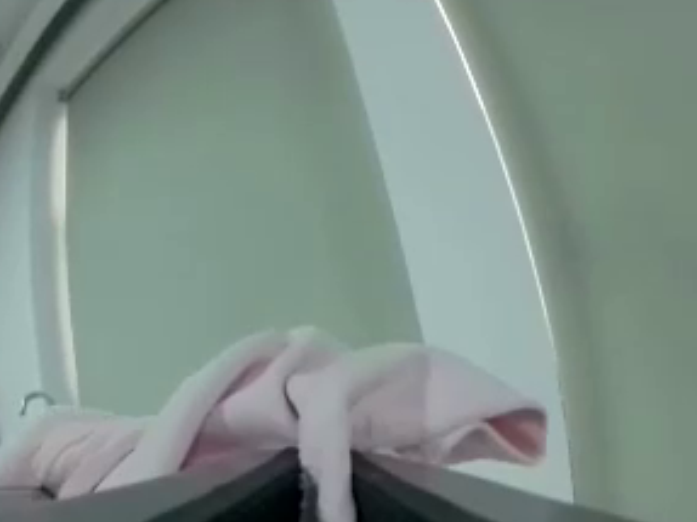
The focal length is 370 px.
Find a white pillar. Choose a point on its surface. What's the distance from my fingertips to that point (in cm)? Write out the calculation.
Where the fingertips would meet: pixel (293, 445), depth ~ 10.7 cm
White pillar: pixel (450, 163), depth ~ 62.7 cm
Forward = object depth - fingertip depth = 62.7 - 10.7 = 52.0 cm
Right of the fingertips ~ 24.8 cm
Down from the fingertips ~ -24.9 cm
Total distance = sqrt(forward**2 + right**2 + down**2) = sqrt(52.0**2 + 24.8**2 + (-24.9)**2) = 62.8 cm
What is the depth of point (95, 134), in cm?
153.2
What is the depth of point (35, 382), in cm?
141.0
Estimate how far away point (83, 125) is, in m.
1.607
